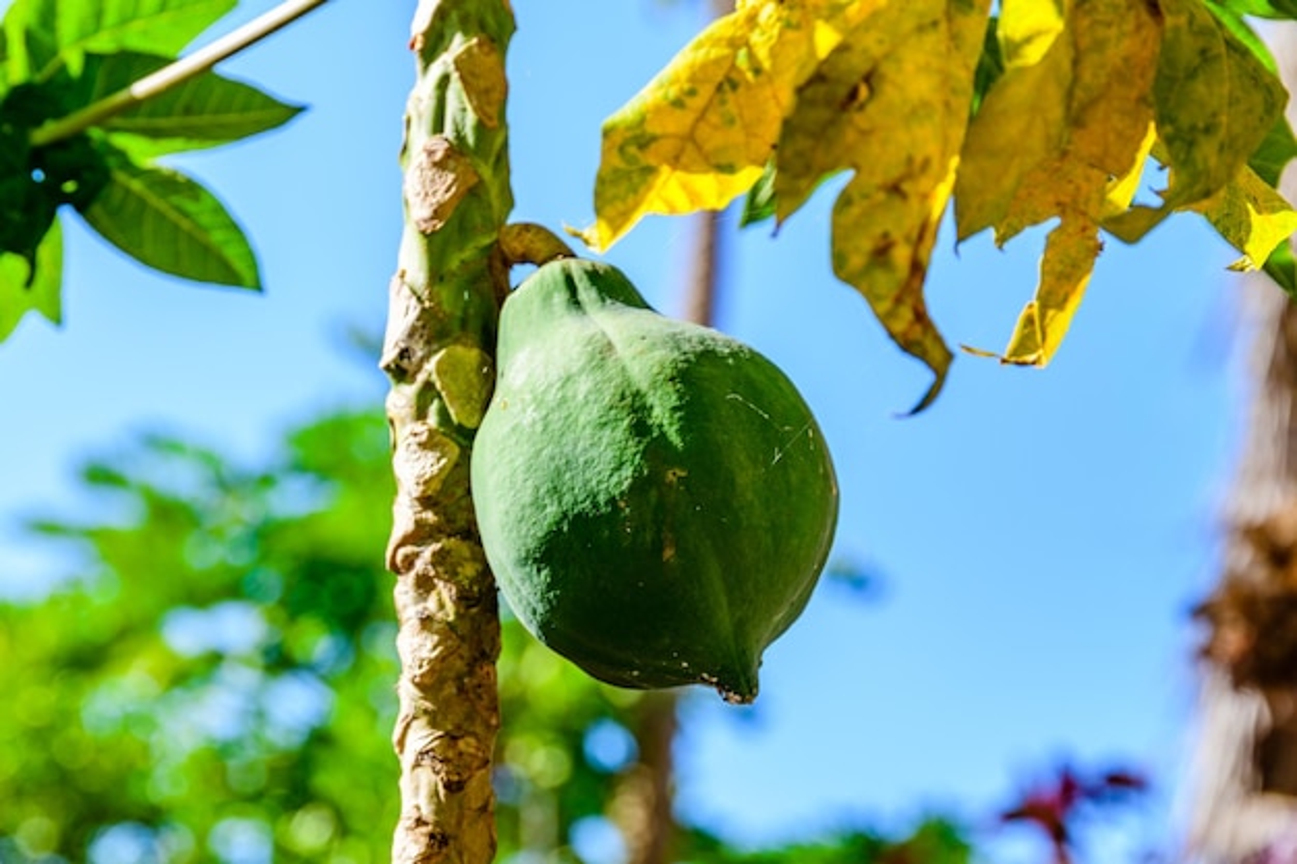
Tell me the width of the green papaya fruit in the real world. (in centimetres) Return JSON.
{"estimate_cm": 13.0}
